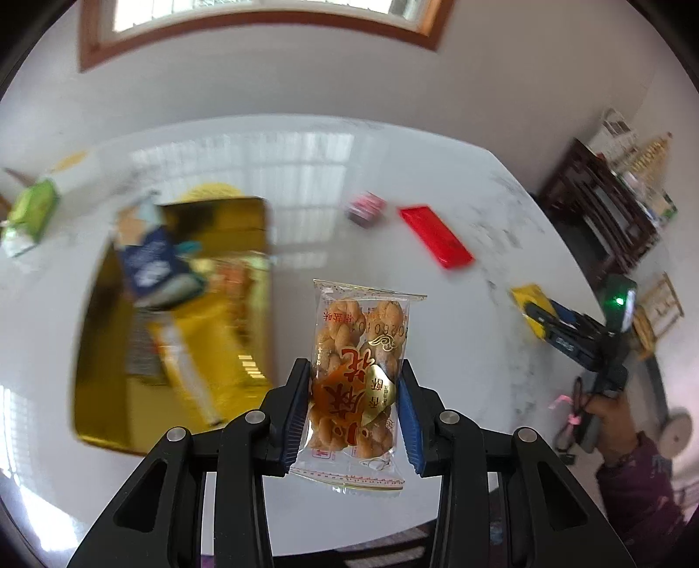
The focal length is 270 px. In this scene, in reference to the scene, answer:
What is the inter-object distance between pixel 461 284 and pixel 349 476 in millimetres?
270

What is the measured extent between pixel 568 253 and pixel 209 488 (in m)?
0.700

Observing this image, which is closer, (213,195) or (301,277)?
(301,277)

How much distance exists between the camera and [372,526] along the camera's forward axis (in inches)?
6.10

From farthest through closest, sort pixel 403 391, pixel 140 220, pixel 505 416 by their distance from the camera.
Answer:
pixel 505 416 → pixel 140 220 → pixel 403 391

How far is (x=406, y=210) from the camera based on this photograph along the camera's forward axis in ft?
1.115

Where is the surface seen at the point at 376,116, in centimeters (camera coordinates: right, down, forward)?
(11.9, -81.9, 102.6)

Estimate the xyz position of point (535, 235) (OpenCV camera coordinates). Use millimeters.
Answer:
(364, -118, 427)

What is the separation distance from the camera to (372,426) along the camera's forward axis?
96 millimetres

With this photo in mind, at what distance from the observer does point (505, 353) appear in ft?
0.876

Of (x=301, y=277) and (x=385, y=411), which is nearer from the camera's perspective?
(x=385, y=411)

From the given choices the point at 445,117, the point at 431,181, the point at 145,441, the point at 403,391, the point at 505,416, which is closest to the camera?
the point at 403,391

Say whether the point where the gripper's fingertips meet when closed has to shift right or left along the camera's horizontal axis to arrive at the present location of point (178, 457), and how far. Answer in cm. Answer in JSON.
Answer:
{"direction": "left", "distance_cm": 4.5}

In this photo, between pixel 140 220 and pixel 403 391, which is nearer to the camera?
pixel 403 391

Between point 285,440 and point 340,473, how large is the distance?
0.128 ft

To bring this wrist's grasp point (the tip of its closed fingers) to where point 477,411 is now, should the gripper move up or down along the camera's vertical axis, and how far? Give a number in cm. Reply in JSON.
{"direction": "down", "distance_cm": 7.9}

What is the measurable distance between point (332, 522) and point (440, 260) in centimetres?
29.4

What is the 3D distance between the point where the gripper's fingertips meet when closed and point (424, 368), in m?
0.133

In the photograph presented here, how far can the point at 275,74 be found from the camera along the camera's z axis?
749mm

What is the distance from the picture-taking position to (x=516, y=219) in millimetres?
437

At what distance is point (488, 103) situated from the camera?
101.5 cm

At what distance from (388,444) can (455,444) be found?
0.040 m

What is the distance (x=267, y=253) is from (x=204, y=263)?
68 mm

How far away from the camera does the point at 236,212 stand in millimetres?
252

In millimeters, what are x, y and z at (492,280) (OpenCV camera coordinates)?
(191, -20, 324)

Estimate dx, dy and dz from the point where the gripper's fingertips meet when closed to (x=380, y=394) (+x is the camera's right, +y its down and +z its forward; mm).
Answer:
(12, 4, -31)

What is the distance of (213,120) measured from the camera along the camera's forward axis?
427 mm
